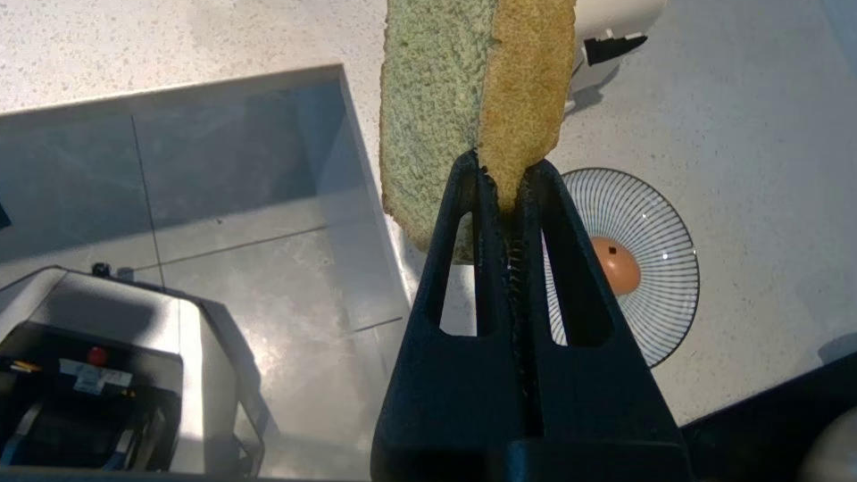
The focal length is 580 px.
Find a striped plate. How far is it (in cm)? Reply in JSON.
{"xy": [658, 266], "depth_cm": 53.5}
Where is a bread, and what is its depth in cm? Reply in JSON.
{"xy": [479, 42], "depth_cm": 12.9}
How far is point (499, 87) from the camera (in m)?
0.125
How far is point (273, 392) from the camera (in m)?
1.226
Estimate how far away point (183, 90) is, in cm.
48.5
